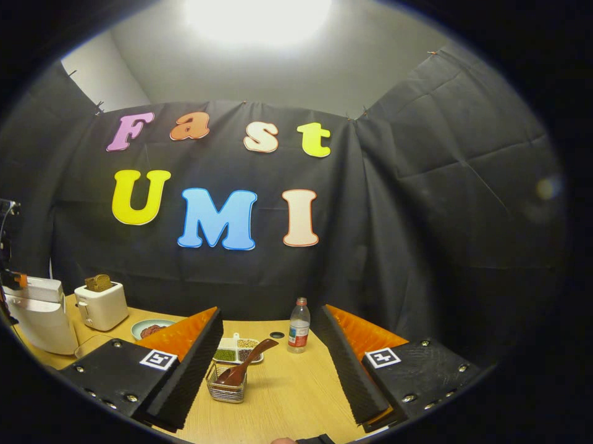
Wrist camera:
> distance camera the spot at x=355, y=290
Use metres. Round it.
0.81
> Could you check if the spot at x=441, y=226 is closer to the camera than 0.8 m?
yes
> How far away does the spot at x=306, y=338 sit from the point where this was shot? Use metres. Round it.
0.50
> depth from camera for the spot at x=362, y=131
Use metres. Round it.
1.10
